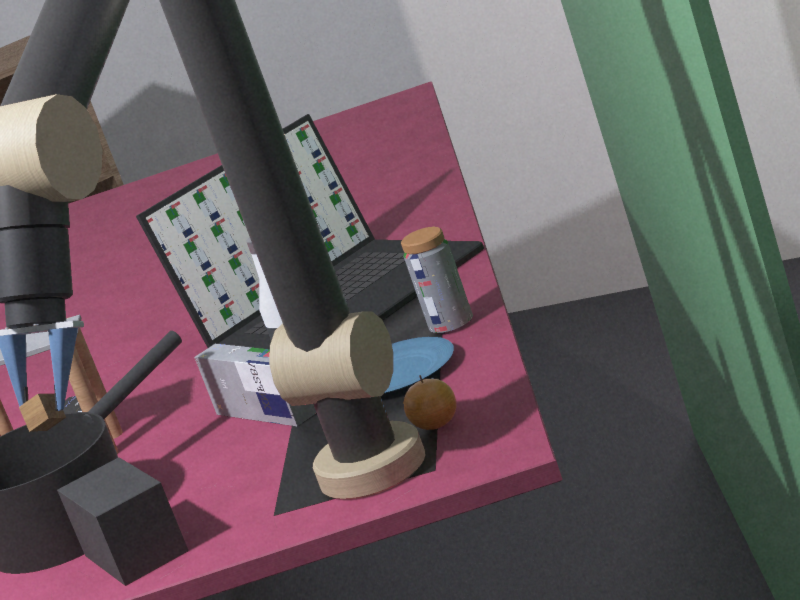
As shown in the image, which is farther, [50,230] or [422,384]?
[422,384]

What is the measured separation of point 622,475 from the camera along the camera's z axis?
4324mm

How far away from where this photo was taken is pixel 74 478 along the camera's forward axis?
8.331 ft

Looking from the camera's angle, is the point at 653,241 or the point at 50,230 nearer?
the point at 50,230

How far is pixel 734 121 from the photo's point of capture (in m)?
2.26

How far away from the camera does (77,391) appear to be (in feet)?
9.15

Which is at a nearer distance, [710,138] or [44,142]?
[44,142]

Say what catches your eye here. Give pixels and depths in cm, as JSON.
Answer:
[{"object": "jar", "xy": [436, 280], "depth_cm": 280.6}, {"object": "pot", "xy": [33, 455], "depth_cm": 271.3}]

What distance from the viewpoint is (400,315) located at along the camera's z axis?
9.721 ft

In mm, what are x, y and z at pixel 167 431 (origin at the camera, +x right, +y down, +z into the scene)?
(-313, 177, 2846)

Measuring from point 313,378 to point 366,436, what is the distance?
0.322ft

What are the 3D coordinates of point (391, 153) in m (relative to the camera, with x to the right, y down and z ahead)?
(-0.015, -0.257, 3.718)

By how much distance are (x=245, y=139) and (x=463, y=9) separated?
9.134 feet

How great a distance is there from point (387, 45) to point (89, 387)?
247.9 cm

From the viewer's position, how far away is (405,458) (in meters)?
2.45

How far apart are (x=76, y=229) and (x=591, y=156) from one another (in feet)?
5.26

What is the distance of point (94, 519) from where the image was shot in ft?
7.95

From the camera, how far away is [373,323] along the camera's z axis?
244.3 centimetres
